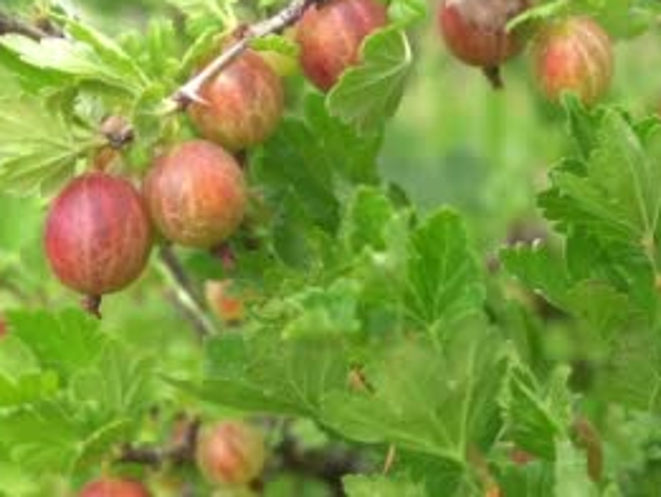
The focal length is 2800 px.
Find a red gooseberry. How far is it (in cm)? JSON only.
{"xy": [97, 234], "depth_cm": 48.6}
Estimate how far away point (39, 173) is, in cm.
49.4
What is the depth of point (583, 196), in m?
0.500
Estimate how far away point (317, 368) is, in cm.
48.5
